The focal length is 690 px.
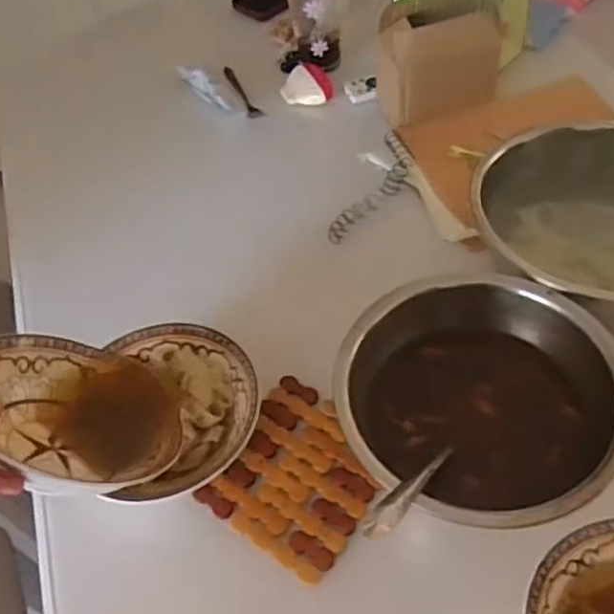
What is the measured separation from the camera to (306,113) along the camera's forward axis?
99.4cm

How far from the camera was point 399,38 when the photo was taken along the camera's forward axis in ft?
2.766

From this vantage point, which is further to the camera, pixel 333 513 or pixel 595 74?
pixel 595 74

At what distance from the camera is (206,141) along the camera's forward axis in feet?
3.287

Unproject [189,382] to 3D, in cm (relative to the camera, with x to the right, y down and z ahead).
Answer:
(-11.0, 7.0, 65.1)

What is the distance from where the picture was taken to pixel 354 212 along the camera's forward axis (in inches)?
32.43

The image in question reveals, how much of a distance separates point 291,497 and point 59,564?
0.200 metres

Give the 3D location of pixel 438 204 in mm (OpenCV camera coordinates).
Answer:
(158, -123, 823)

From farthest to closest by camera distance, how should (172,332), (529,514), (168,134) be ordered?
(168,134), (172,332), (529,514)

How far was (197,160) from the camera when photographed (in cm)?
100.7

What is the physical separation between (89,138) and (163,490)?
1.988 ft

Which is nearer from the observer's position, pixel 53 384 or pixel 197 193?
pixel 53 384

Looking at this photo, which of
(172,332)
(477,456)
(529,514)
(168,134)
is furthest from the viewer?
(168,134)

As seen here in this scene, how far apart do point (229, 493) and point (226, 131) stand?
1.865 feet

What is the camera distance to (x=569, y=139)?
712 mm

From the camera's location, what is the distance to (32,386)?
600 millimetres

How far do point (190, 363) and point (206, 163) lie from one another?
0.437m

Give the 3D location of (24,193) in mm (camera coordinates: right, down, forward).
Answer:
(-392, -157, 964)

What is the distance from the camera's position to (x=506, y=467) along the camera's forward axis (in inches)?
22.77

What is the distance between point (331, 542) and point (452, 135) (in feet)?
1.867

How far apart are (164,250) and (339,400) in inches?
21.03

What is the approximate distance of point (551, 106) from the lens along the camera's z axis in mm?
913

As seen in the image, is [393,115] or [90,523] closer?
[90,523]
